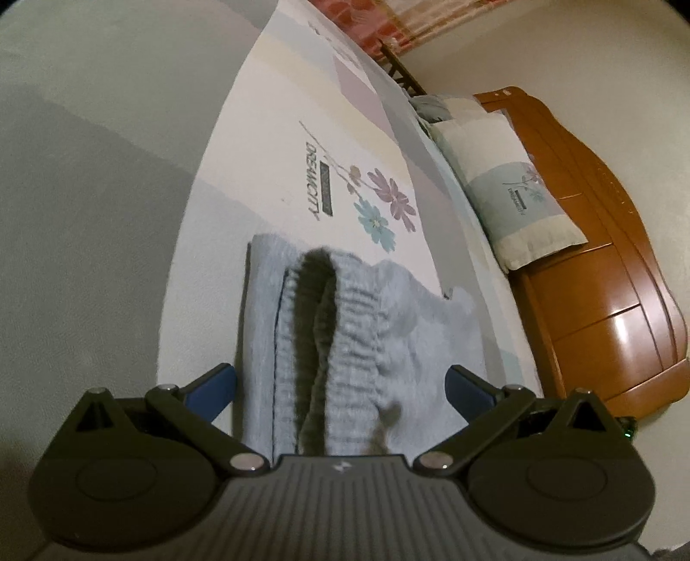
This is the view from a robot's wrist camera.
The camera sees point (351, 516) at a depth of 0.046 meters.
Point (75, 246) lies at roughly 0.098 meters from the camera.
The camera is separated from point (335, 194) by 0.298 meters.
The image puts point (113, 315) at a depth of 0.104 meters.
